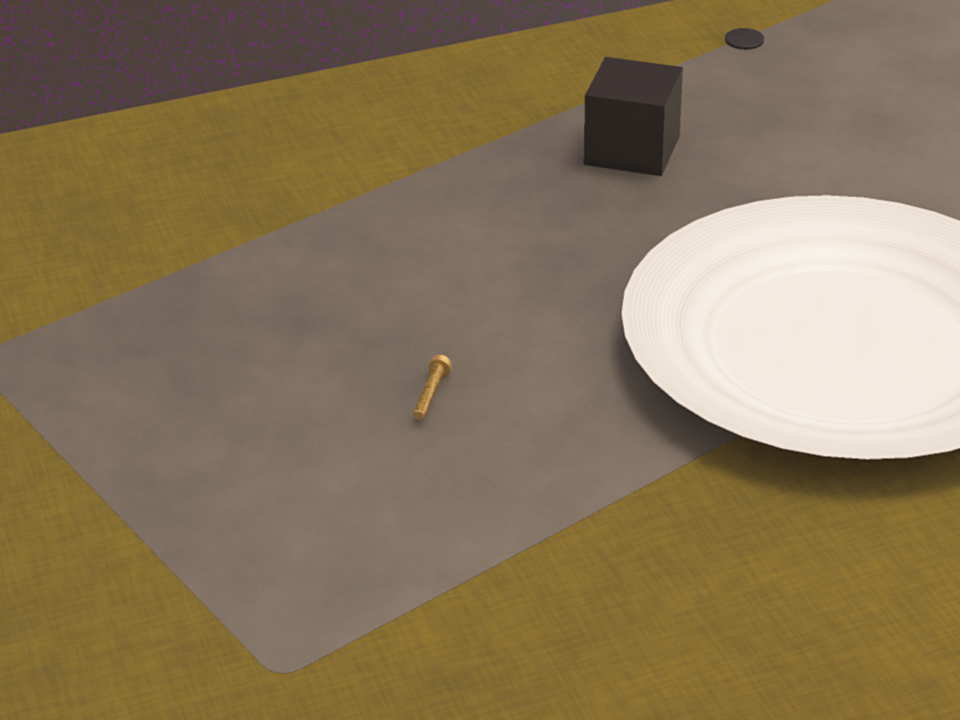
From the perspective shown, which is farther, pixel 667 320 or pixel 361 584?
pixel 667 320

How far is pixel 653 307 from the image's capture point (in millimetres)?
917

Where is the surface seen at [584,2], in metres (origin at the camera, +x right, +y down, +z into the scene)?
(0.073, -0.249, 1.496)

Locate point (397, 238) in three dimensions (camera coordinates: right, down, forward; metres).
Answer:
(-0.038, -0.056, 0.989)

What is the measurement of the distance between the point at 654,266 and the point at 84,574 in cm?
28.7

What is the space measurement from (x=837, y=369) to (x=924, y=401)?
0.130ft

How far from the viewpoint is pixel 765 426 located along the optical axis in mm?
851

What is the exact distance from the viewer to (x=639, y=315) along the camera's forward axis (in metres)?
0.909

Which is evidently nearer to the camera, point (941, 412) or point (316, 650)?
point (316, 650)

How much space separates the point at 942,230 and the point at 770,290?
0.085 m

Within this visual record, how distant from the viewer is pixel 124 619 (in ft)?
2.593

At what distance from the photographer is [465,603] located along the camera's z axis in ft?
2.605

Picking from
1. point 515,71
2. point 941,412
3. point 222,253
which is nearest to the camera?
point 941,412

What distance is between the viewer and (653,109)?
1007mm

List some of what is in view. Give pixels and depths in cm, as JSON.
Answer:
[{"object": "bolt", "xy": [437, 372], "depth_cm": 89.5}, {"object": "cube", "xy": [632, 116], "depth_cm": 101.2}]

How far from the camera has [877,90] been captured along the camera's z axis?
3.573 feet

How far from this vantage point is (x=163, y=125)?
107.4 cm

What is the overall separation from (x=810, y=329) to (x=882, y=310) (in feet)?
0.116
